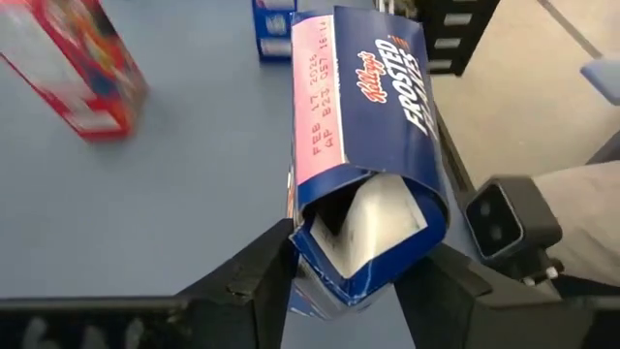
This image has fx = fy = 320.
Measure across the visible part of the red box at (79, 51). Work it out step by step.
Actual size ≈ 7.7 cm
Endpoints: (39, 93), (109, 22)
Size in the image = √((109 − 39)² + (93 − 22)²) = 100 px
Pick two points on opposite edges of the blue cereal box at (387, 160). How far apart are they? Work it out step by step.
Actual size ≈ 3.5 cm
Endpoints: (293, 164), (440, 158)
Size in the image = √((440 − 293)² + (164 − 158)²) = 147 px
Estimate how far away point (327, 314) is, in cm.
9.5
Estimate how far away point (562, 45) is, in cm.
182.4
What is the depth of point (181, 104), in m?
0.295
